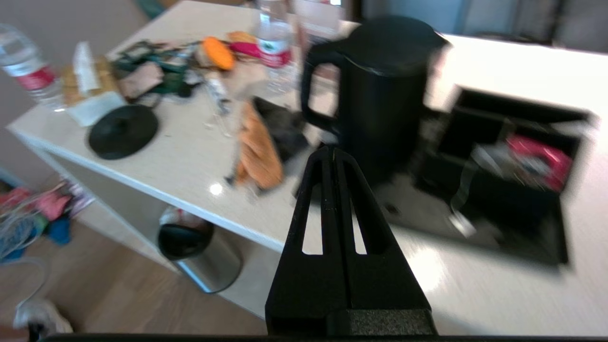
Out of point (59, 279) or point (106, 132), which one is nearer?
point (106, 132)

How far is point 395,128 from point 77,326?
160.5 centimetres

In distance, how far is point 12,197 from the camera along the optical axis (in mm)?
1702

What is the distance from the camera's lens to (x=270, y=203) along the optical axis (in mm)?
479

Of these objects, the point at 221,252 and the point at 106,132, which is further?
the point at 221,252

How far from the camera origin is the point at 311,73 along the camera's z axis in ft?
1.332

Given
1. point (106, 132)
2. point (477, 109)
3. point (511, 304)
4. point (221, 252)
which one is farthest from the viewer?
point (221, 252)

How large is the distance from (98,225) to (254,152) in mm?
1533

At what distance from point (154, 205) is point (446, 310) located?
100.6 cm

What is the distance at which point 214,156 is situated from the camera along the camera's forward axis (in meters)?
0.545

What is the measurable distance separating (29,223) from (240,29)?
1.689 metres

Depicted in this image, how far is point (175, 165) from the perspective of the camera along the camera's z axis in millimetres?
547

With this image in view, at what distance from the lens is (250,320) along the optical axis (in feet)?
4.016

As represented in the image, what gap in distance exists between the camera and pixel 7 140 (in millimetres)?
1474

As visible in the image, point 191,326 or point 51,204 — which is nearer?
point 191,326

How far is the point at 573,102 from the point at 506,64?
13.7cm

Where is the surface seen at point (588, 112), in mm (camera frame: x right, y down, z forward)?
(365, -83, 392)

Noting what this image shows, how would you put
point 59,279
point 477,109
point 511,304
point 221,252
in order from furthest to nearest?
1. point 59,279
2. point 221,252
3. point 477,109
4. point 511,304

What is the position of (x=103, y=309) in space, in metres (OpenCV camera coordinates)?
(-0.900, 0.589, 1.352)

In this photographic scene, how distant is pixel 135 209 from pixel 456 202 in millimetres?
970

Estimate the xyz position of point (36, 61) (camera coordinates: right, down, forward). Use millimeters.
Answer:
(-553, -238, 620)

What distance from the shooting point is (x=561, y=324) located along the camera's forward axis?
344mm

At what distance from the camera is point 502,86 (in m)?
0.561
